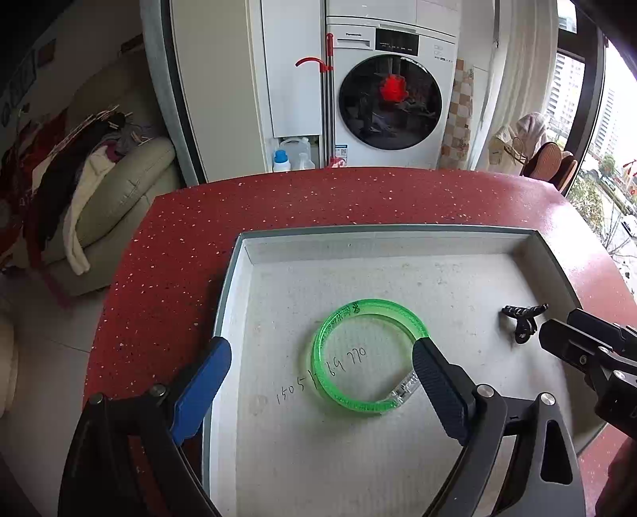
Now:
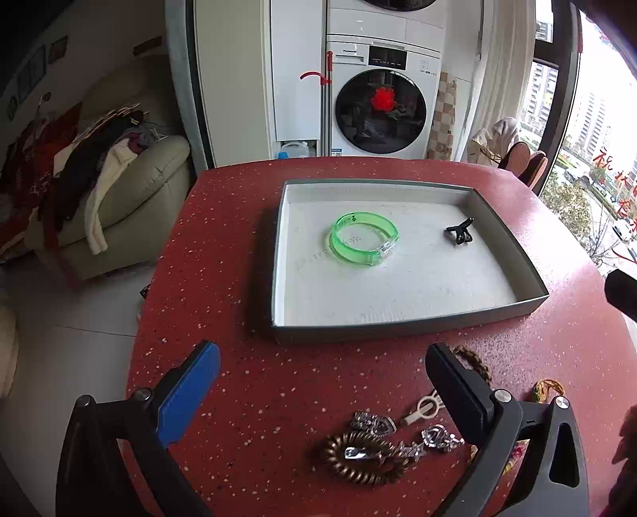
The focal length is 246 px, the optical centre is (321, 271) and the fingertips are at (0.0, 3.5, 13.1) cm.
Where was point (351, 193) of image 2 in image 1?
[355, 244]
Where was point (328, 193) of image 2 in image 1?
[315, 247]
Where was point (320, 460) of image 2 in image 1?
out of view
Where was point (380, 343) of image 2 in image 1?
out of view
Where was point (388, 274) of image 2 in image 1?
[408, 427]
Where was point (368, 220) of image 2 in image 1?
[381, 311]
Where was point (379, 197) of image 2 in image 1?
[399, 251]
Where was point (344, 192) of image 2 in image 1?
[343, 243]
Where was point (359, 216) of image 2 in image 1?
[365, 305]
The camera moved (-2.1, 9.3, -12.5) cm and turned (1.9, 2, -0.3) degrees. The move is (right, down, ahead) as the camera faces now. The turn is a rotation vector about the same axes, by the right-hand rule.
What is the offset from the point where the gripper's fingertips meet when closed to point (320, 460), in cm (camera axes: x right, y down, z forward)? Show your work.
In image 1: out of view, so can't triangulate
Estimated depth ≈ 13.5 cm
Right of the camera ≈ -0.1 cm
Down from the camera ≈ 13.2 cm
Offset = (right, down, depth) - fingertips = (-0.1, 13.2, 13.5) - (0.0, 3.5, 13.1) = (-0.1, 9.7, 0.4) cm
Would the fingertips close on that exact spot? no
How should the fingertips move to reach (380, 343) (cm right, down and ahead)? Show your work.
In image 1: out of view, so can't triangulate
Estimated depth ≈ 19.7 cm
Right of the camera ≈ 5.0 cm
Down from the camera ≈ 6.0 cm
Offset = (right, down, depth) - fingertips = (5.0, 6.0, 19.7) - (0.0, 3.5, 13.1) = (5.0, 2.5, 6.6) cm
Would the fingertips close on that exact spot? no
